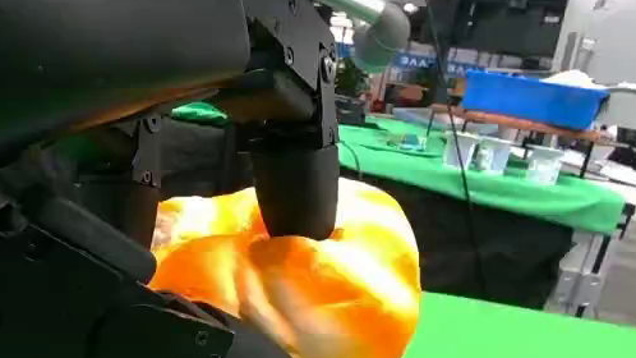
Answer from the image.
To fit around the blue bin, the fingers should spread 75 mm.
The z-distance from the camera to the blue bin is 887 mm.
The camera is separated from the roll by 139 mm.
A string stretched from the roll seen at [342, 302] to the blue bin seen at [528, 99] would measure 904 mm.
